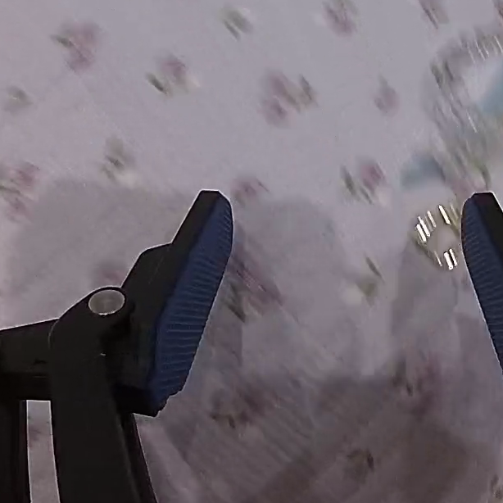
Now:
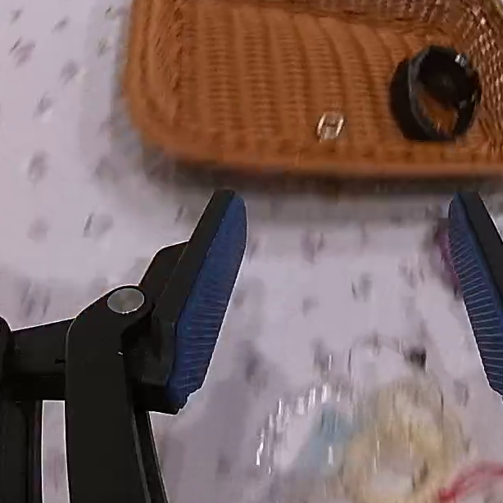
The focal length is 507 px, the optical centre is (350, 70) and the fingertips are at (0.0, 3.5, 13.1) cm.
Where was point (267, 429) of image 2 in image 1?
[449, 63]
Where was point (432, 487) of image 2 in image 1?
out of view
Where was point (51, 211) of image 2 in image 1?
out of view
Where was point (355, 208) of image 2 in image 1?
out of view
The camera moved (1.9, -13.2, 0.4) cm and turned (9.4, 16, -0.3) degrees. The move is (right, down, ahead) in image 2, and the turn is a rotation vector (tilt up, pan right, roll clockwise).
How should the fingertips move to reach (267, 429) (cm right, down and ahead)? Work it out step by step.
Match in image 1: (449, 63)
Lens distortion: too large to triangulate
Estimated depth ≈ 18.3 cm
Right of the camera ≈ -3.7 cm
Down from the camera ≈ 16.1 cm
Offset = (right, down, depth) - fingertips = (-3.7, 16.1, 18.3) - (0.0, 3.5, 13.1) = (-3.7, 12.6, 5.2) cm
Between the fingers? no
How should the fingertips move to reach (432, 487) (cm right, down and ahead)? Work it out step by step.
Match in image 1: out of view, so can't triangulate
Estimated depth ≈ 18.4 cm
Right of the camera ≈ 4.0 cm
Down from the camera ≈ 20.5 cm
Offset = (right, down, depth) - fingertips = (4.0, 20.5, 18.4) - (0.0, 3.5, 13.1) = (4.0, 17.0, 5.3) cm
Between the fingers? no
